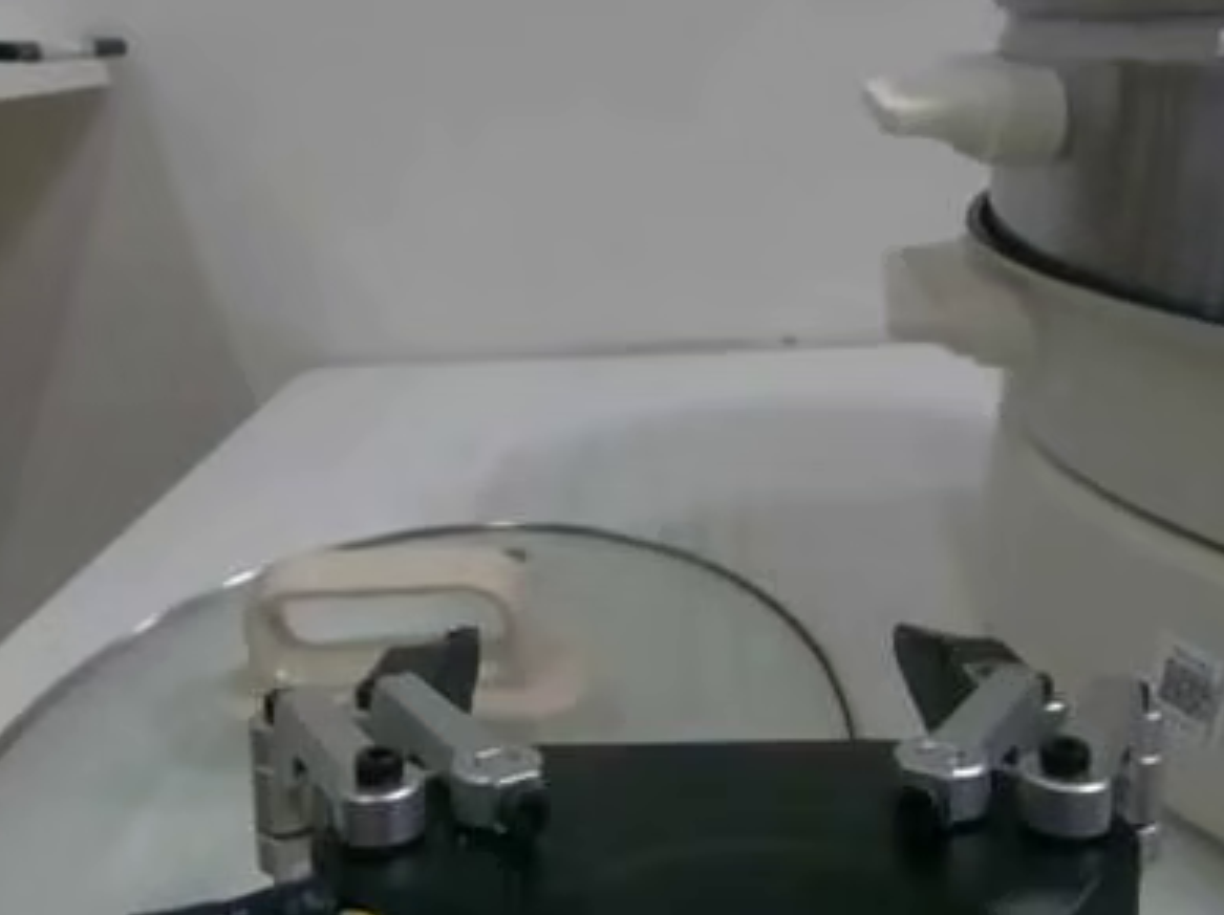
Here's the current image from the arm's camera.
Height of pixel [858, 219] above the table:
0.08 m.
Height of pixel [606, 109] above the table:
0.16 m.
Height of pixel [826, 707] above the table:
0.00 m.
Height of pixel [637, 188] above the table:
0.11 m.
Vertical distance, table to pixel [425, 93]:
0.17 m.
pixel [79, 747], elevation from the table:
0.00 m.
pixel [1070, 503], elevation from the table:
0.08 m.
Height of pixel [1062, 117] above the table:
0.19 m.
